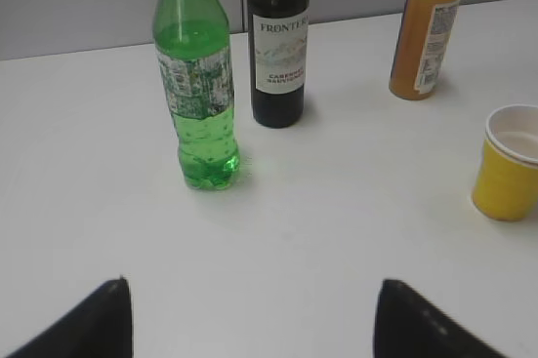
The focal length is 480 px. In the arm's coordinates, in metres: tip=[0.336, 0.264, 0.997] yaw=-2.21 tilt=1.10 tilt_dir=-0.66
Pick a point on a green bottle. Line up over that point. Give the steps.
Green bottle: pixel (191, 25)
Where the gripper would land: below the image
Gap right in the image ≈ -0.042 m
Gap up in the image ≈ 0.281 m
Image right, in the arm's axes = (cos(yaw), sin(yaw)) = (cos(-2.21), sin(-2.21)) = (-0.597, -0.803)
Image up, in the arm's axes = (-sin(yaw), cos(yaw)) = (0.803, -0.597)
Move = gap right * image right + gap up * image up = -0.042 * (-0.597, -0.803) + 0.281 * (0.803, -0.597) = (0.251, -0.134) m
New position = tip + move = (0.336, 0.264) + (0.251, -0.134) = (0.587, 0.130) m
Distance to move = sqrt(0.251^2 + (-0.134)^2) = 0.285 m
Lined up before moving (within 0.02 m)? 0.285 >= 0.02, so no
